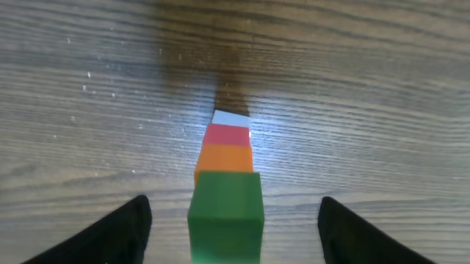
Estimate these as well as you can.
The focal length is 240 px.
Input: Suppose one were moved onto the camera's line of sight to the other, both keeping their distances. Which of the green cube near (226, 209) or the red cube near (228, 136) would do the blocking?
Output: the green cube
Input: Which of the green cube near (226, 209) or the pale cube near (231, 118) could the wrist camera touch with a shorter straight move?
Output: the green cube
